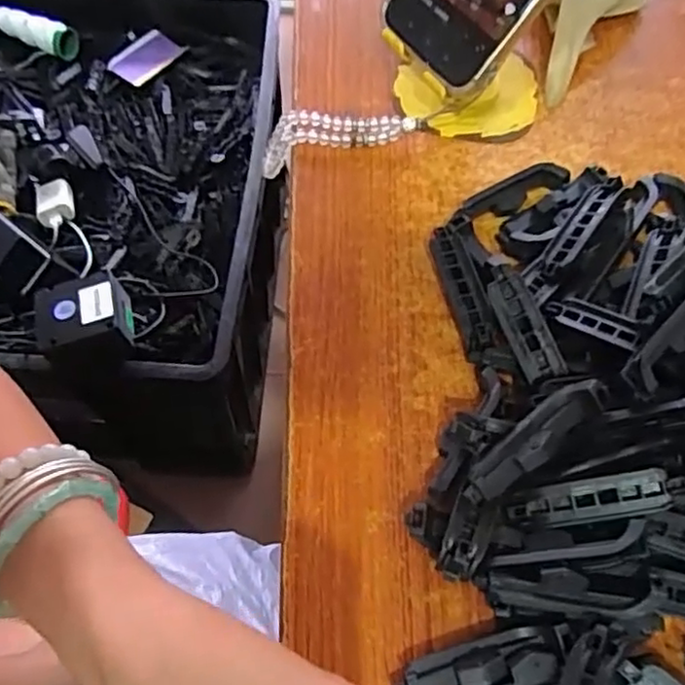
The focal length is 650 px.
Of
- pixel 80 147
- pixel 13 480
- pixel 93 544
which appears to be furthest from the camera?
pixel 80 147

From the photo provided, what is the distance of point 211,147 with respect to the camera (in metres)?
0.863

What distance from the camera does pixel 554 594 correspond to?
26.1cm

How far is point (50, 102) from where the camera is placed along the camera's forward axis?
35.78 inches

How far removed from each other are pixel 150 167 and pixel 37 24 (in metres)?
0.287

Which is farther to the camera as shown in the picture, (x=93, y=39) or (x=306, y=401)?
(x=93, y=39)

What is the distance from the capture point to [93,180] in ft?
2.726

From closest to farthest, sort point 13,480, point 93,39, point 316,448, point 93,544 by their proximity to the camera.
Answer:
point 93,544 < point 13,480 < point 316,448 < point 93,39

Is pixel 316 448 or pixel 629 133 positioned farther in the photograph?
pixel 629 133

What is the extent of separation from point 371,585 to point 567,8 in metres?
0.374

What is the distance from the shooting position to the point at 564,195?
1.239ft

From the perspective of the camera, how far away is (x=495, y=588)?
26.3 centimetres

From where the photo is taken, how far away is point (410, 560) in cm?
28.5

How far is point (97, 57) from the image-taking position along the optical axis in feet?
3.145

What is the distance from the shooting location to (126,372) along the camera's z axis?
65.3 cm

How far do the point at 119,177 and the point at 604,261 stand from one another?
66.2cm

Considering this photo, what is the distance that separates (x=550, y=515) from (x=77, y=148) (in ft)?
2.502

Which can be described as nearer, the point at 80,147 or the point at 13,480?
the point at 13,480

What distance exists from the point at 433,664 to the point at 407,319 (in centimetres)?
17.2

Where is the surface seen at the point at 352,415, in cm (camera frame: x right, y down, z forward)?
(0.5, 3.9, 32.1)

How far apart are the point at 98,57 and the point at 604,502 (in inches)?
37.07

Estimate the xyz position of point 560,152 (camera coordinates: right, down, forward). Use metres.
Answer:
(0.136, -0.114, 0.413)

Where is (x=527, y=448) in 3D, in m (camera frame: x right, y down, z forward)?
(0.080, 0.047, 0.276)
